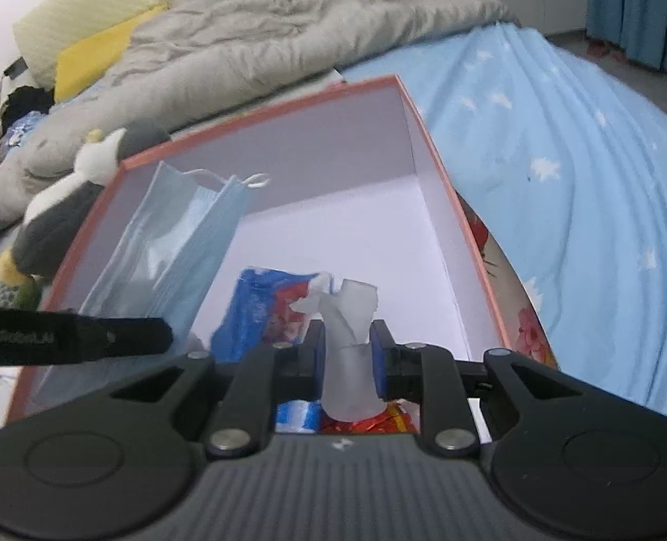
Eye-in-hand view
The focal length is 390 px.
How much more depth does the spot at column 117, row 10 have than the grey duvet located at column 255, row 47? No need to be exact. Write numbers in words.
seven hundred fifty-one millimetres

How far would I have to move to get from the spot at column 165, row 298 to the spot at column 644, row 352 in a straight line? No need to be exact. Write numbers in words.
three hundred seven millimetres

Which is nearer to the camera, would you say: the spot at column 165, row 298 or the spot at column 37, row 183?
the spot at column 165, row 298

the camera and the spot at column 383, row 68 more than 200 millimetres apart?
yes

